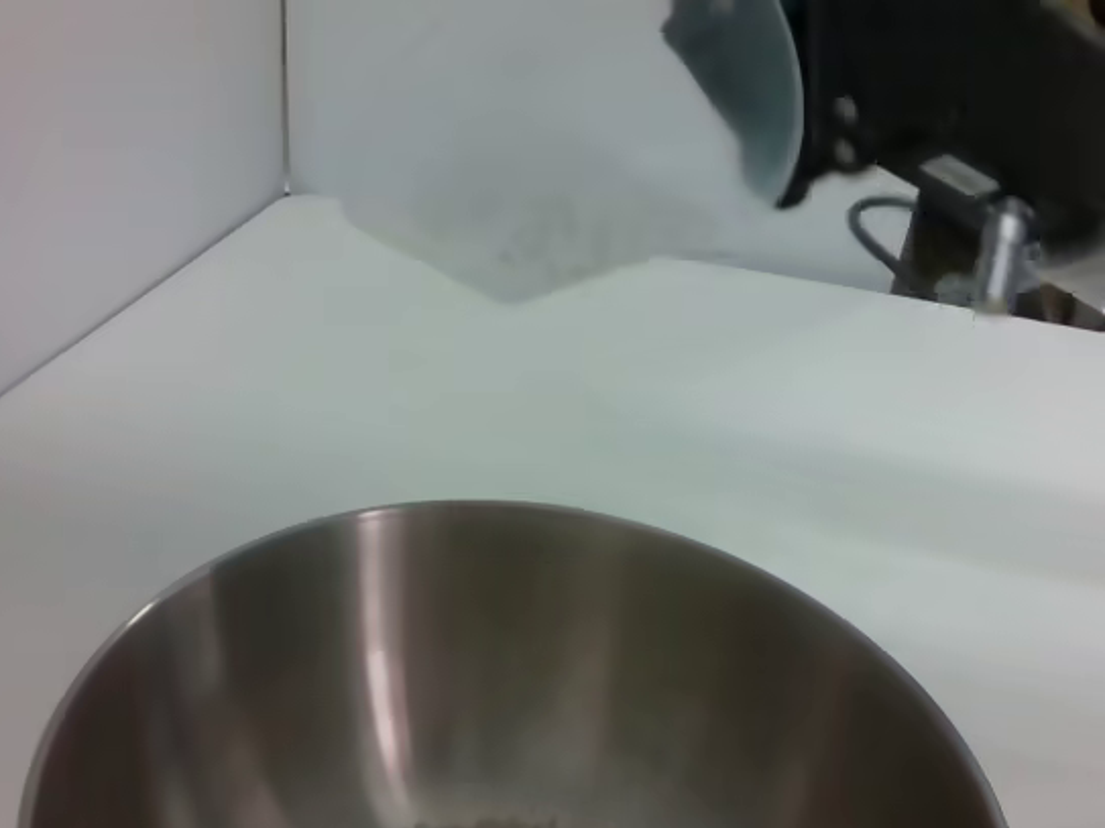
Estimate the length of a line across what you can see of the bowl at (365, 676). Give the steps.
Real size ~ 22.4 cm
Opposite edges: (43, 739), (959, 739)
Size in the image = 959 - 43 = 916 px
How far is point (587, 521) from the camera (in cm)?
38.8
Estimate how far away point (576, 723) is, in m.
0.392
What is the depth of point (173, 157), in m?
0.691
